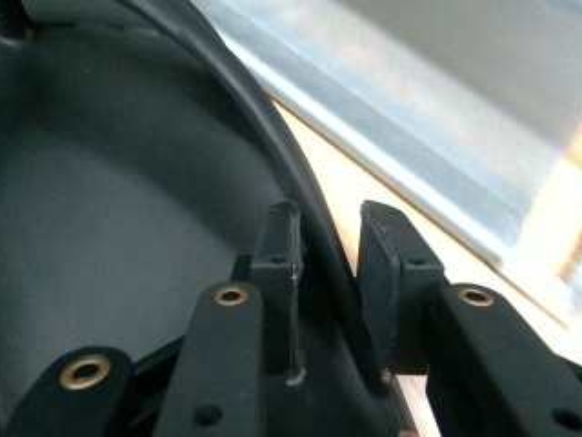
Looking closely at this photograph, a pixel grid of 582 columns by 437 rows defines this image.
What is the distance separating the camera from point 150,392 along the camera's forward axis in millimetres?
65

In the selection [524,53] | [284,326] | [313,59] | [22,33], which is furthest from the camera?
[524,53]

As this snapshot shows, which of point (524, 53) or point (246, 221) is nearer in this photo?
point (246, 221)

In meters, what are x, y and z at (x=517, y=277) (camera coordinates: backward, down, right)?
(-0.145, 0.022, 0.083)

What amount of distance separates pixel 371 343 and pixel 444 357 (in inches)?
1.00

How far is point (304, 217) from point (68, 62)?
0.336 feet

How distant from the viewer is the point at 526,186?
0.561ft

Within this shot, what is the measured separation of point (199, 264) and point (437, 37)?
0.614ft

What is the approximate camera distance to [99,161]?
11.4 centimetres

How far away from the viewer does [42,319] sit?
0.09m

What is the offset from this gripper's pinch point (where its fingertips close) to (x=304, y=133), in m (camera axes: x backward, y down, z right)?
(-0.055, -0.042, -0.003)

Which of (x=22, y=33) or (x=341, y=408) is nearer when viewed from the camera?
(x=341, y=408)

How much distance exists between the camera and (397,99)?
18.3cm

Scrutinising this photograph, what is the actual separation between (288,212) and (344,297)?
0.02 m

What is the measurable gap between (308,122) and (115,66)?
76 mm

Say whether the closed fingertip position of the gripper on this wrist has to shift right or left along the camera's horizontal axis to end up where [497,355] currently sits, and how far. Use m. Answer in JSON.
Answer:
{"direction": "right", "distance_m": 0.021}

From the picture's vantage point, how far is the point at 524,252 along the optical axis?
15.0 centimetres

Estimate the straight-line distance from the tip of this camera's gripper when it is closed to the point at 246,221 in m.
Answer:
0.02

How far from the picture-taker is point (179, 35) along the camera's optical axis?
9.1 cm

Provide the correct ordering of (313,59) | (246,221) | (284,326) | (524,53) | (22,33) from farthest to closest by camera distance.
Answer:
(524,53) → (313,59) → (22,33) → (246,221) → (284,326)

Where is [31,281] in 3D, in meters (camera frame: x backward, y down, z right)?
(-0.090, 0.014, -0.059)

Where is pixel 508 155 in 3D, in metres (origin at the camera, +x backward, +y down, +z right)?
(-0.178, -0.028, 0.098)

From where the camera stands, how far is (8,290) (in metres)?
0.09

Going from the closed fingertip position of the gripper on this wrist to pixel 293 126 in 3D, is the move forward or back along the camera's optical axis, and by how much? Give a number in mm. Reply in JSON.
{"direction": "forward", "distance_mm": 56}

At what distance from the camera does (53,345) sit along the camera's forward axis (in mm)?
86

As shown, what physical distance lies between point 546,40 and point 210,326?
26.6cm

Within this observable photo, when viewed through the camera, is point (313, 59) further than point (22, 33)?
Yes
